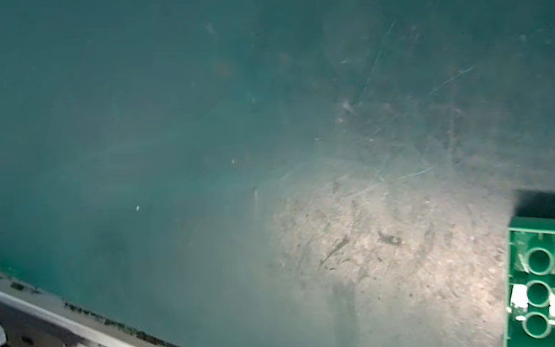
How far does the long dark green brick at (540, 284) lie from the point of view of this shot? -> Looks like 21.4 cm.
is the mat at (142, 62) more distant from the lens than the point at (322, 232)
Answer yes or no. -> Yes
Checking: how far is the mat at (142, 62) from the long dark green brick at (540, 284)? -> Around 27.7 cm.
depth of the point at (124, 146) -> Around 36.9 cm.
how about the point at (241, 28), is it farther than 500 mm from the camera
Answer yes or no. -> No
